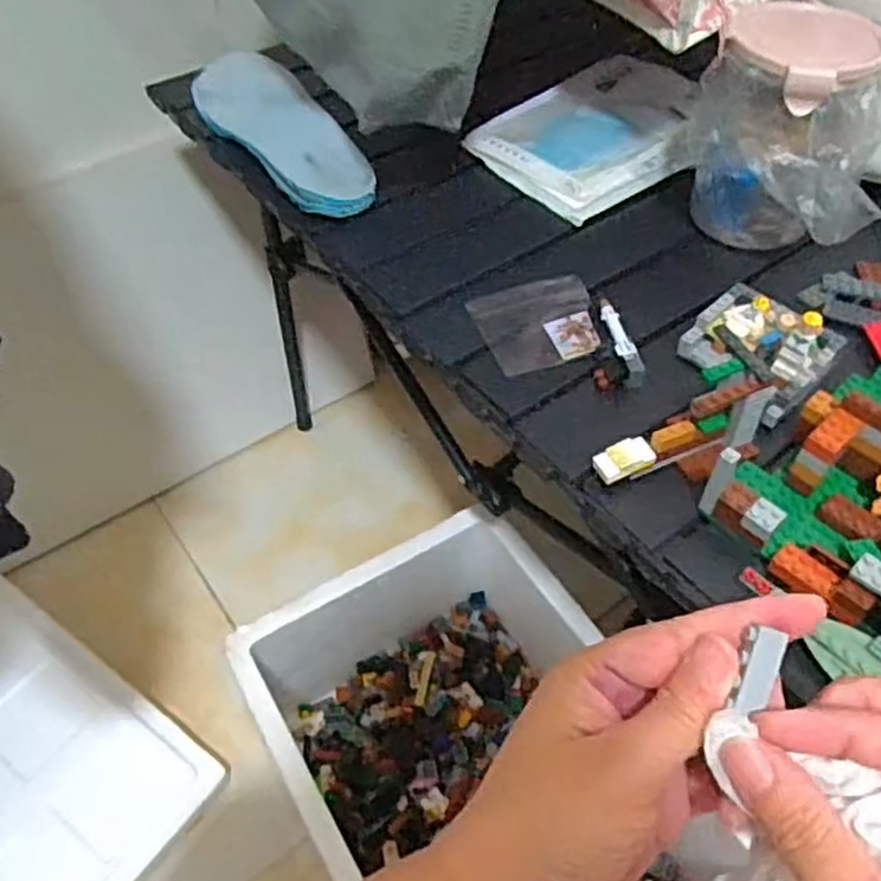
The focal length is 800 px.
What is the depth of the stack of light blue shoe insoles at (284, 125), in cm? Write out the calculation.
Endpoints: (210, 63), (361, 213)
Actual size ≈ 18.5 cm
Apparent size = sqrt((361 - 210)^2 + (213 - 63)^2) = 213 px
Distance = focal length * actual size / apparent size = 800 * 18.5 / 213 = 69.5 cm
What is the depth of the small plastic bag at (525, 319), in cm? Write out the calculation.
Endpoints: (478, 331), (591, 300)
Actual size ≈ 8.1 cm
Apparent size = sqrt((591 - 478)^2 + (331 - 300)^2) = 117 px
Distance = focal length * actual size / apparent size = 800 * 8.1 / 117 = 55.4 cm
